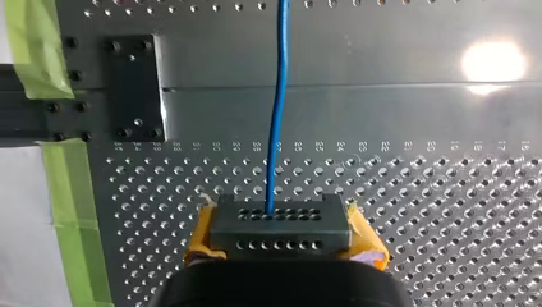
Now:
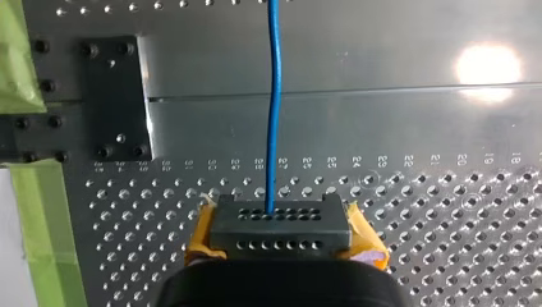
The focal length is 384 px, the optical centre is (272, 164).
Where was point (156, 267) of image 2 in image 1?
[166, 234]
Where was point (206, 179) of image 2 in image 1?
[211, 159]
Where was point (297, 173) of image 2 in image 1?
[289, 155]
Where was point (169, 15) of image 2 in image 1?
[182, 18]
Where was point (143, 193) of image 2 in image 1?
[157, 170]
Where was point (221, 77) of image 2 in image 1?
[225, 71]
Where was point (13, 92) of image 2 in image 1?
[46, 81]
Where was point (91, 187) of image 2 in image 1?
[111, 163]
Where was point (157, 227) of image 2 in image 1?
[168, 198]
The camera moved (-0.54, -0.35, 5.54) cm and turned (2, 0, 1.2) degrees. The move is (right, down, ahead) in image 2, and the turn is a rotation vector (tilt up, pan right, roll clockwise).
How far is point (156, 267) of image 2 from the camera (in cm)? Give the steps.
In image 1: (166, 234)
Lens distortion: small
Corrected for the turn = (166, 234) rotated by (-2, 0, -1.2) degrees = (167, 250)
Parallax in y = 250 - 267 = -17 px
Pixels from centre = 250 - 164 = 86 px
Depth = (focal length * move down - pixels from centre * move ahead) / parallax = (384 * (-0.35) - 86 * 5.54) / (-17) = (-134.4 - 476.44) / (-17) = -610.84 / (-17) = 35.9 cm
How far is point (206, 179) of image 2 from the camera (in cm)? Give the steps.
In image 1: (211, 159)
Lens distortion: small
Corrected for the turn = (211, 159) rotated by (-2, 0, -1.2) degrees = (211, 174)
Parallax in x = 211 - 206 = 5 px, too small to triangulate
Depth ~ 32.8 cm
